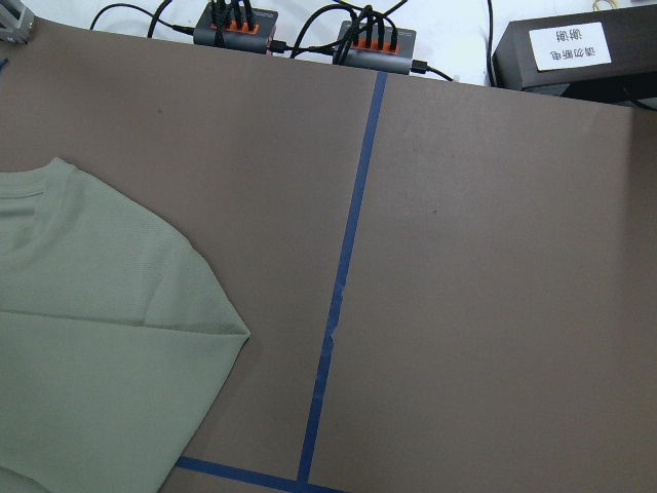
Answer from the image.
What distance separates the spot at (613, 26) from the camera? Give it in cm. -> 51.3 centimetres
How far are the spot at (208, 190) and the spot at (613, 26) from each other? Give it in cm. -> 46.7 centimetres
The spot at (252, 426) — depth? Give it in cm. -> 42.1 centimetres
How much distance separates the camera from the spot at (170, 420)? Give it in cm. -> 42.2 centimetres
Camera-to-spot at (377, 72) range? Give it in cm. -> 48.1 centimetres
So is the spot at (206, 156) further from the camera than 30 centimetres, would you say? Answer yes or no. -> yes
